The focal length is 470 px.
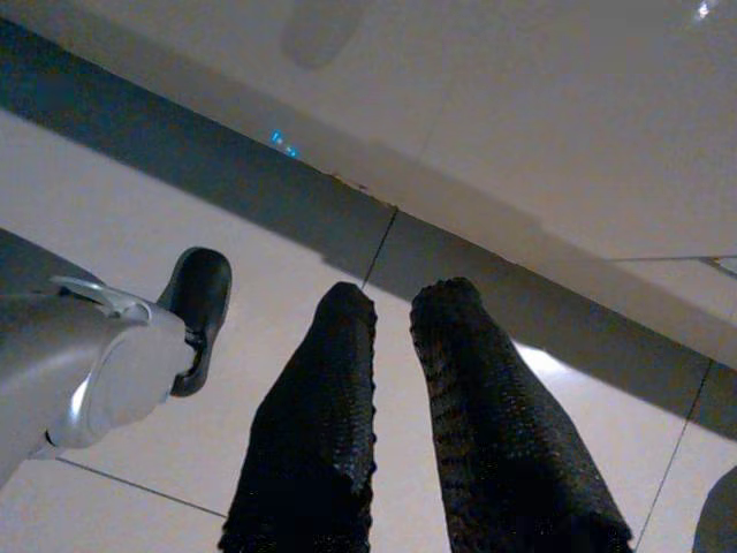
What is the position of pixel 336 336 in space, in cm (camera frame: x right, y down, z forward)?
(-0.5, 1.1, 7.4)

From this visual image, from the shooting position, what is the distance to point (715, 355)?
0.625 meters

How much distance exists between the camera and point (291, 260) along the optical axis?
0.616m

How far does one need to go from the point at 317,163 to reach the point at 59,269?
0.358 m

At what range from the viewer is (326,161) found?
20.46 inches

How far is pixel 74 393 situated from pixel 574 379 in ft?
2.056

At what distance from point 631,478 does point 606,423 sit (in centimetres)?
9.5

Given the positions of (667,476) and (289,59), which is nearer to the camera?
(289,59)

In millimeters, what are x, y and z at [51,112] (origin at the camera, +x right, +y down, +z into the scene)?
(-398, -195, 581)

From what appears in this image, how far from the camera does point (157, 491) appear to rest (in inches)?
23.26

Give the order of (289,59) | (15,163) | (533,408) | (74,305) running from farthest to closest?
(15,163) → (289,59) → (74,305) → (533,408)

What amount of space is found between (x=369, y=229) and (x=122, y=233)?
0.319 metres

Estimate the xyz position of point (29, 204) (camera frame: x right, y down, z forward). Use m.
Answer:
(-0.425, -0.078, 0.578)

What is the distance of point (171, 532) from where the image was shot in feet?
1.938

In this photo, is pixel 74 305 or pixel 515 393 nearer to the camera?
pixel 515 393

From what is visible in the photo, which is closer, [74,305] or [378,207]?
[74,305]

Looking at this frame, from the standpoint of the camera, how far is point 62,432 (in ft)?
0.800

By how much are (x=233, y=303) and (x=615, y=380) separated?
1.833ft

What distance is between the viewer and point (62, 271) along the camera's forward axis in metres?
0.585

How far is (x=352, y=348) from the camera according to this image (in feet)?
0.236

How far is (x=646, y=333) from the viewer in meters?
0.675

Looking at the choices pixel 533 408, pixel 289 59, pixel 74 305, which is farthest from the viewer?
pixel 289 59

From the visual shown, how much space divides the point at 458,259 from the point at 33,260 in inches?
21.65
